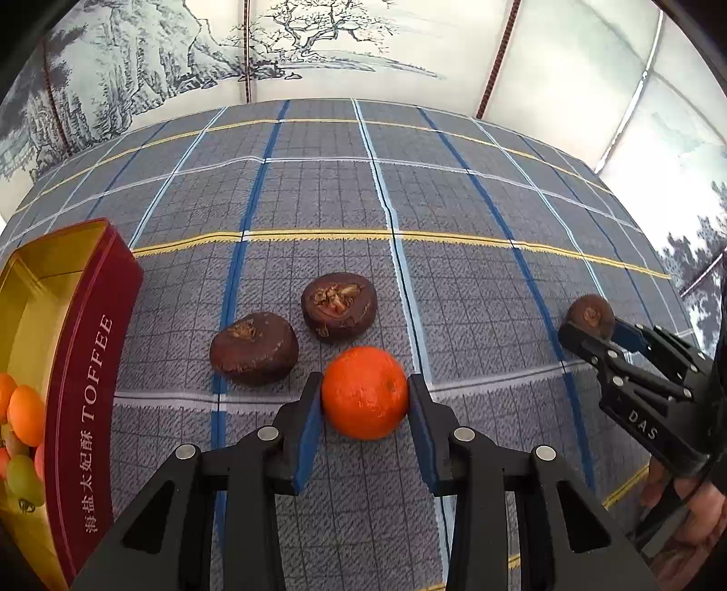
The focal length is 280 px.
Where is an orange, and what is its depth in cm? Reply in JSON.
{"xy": [364, 394], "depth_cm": 9.6}
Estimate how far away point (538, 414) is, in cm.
13.2
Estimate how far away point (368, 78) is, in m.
0.404
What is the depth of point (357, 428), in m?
0.097
